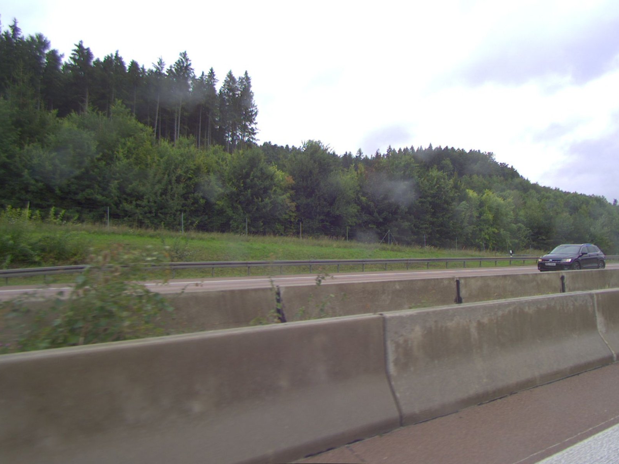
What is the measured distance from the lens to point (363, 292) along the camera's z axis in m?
5.79

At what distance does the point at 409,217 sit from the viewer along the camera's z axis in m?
43.8

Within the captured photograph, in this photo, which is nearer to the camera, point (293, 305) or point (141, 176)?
point (293, 305)

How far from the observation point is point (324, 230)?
41.4 metres

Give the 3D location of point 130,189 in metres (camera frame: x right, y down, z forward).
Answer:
(-14.61, -3.34, 31.69)

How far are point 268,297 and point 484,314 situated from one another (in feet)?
8.60

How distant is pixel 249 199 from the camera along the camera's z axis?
124 feet

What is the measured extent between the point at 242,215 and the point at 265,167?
5.58 m

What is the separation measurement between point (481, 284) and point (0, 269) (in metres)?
18.5

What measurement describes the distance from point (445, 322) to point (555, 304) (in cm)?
199

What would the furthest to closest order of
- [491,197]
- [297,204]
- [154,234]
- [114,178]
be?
1. [491,197]
2. [297,204]
3. [114,178]
4. [154,234]

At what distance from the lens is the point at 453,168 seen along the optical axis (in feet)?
182

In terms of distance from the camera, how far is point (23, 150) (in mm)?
28996

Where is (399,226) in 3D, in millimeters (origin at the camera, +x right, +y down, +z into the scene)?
(11199, -616, 46708)

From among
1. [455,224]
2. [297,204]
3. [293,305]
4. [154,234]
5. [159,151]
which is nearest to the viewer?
[293,305]

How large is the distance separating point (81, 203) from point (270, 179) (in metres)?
17.3

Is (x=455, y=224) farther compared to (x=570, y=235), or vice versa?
(x=570, y=235)

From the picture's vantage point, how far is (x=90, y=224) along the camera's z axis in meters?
26.9

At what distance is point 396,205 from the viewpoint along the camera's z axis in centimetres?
4268

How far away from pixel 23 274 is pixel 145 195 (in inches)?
539

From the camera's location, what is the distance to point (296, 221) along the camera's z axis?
39563 millimetres

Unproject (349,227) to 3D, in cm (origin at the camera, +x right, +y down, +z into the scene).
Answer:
(472, -50, 4437)

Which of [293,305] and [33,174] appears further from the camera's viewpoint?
[33,174]
